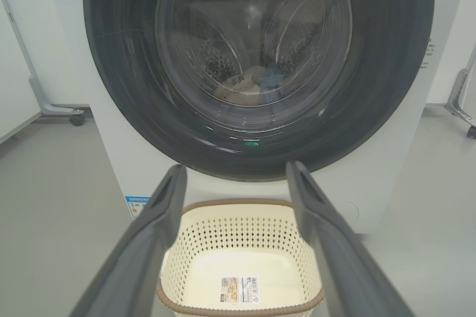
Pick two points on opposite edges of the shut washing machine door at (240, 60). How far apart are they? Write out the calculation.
Real size ≈ 48.8 cm
Opposite edges: (94, 60), (421, 60)
Apparent size = 421 − 94 = 327 px
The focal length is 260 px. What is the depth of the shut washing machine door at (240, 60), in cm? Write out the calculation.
Distance = focal length × real size / apparent size = 260 × 48.8 / 327 = 38.8 cm
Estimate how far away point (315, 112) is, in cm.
44.3
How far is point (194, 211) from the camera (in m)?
0.549
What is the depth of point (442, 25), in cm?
36.0
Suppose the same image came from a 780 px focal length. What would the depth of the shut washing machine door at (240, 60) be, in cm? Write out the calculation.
Distance = focal length × real size / apparent size = 780 × 48.8 / 327 = 116.4 cm
